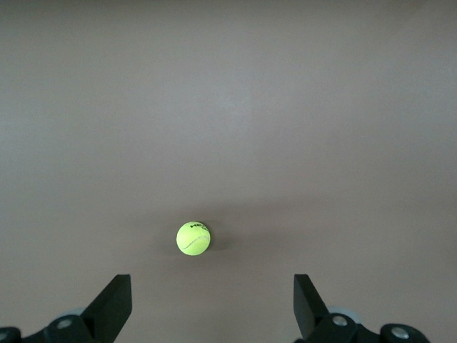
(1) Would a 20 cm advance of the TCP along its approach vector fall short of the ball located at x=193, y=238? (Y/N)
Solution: Y.
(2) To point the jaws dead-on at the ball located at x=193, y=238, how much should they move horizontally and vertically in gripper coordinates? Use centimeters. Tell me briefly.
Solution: Move 6.5 cm to the left and 9.8 cm down.
